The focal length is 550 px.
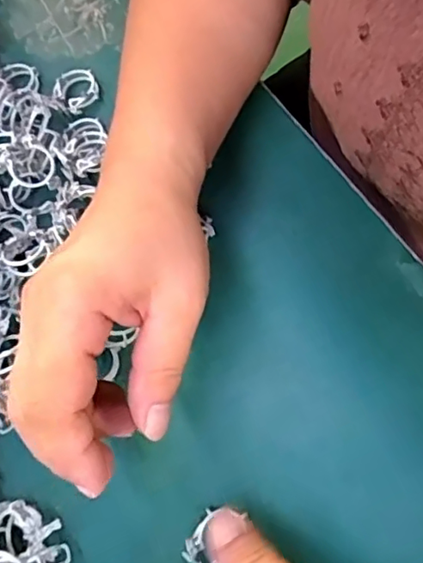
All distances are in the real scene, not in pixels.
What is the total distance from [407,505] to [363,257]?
0.121 metres

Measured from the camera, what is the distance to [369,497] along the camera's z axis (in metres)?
0.282

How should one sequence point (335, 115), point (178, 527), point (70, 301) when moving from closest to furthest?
point (70, 301), point (335, 115), point (178, 527)

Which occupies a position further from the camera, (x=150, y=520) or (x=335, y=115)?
(x=150, y=520)

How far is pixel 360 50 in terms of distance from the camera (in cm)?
21.1

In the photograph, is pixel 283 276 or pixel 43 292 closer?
pixel 43 292

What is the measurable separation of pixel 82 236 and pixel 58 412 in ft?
0.209

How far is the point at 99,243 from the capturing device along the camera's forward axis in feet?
0.700

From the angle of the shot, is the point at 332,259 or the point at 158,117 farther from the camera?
the point at 332,259

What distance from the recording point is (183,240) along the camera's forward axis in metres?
0.224

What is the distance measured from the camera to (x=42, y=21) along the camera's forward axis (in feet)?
1.165

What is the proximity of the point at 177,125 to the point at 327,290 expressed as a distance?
0.120 meters

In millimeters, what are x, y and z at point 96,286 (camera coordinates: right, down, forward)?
(-41, 1, 207)

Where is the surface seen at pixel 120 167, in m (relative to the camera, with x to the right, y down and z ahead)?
(-0.040, -0.050, 0.240)

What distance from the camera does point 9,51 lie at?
358mm

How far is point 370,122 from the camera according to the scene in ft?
0.745

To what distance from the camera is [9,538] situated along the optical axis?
29.7cm

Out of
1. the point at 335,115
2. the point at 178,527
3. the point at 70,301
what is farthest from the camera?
the point at 178,527

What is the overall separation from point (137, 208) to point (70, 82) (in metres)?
0.165

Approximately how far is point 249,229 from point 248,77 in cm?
8.3

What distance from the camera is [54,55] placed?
13.84 inches

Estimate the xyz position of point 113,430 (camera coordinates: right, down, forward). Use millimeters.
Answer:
(-42, 63, 258)

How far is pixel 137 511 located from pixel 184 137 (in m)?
0.188
